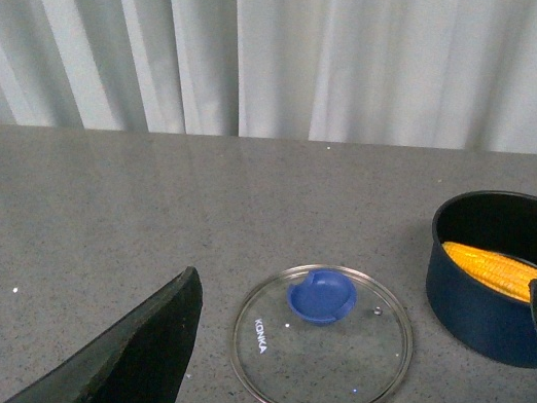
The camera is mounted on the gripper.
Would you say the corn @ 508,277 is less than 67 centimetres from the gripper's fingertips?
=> Yes
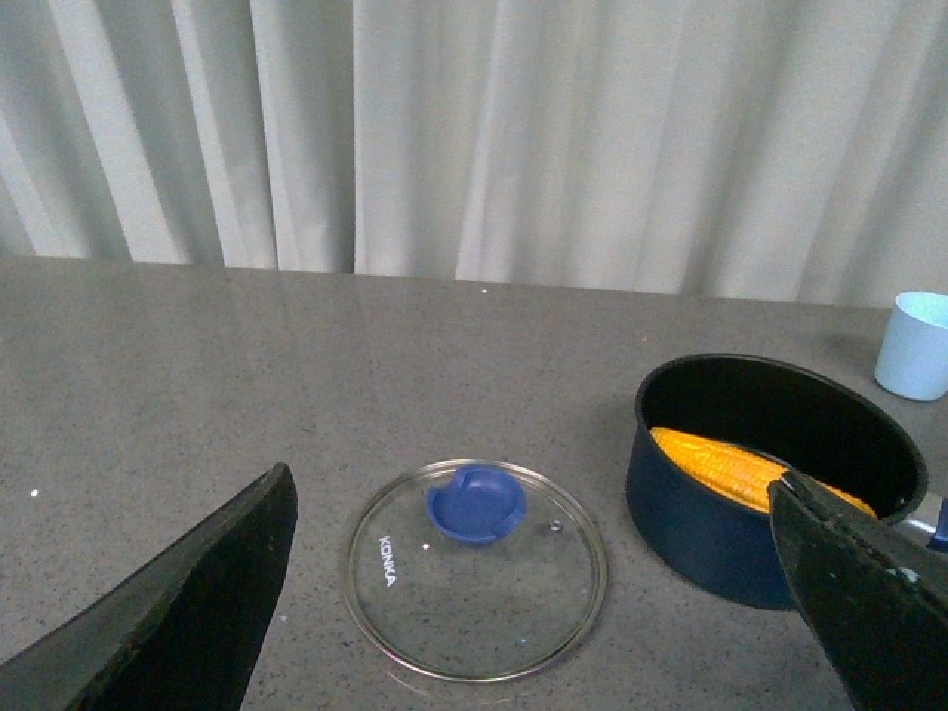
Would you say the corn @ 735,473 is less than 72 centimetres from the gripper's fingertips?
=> Yes
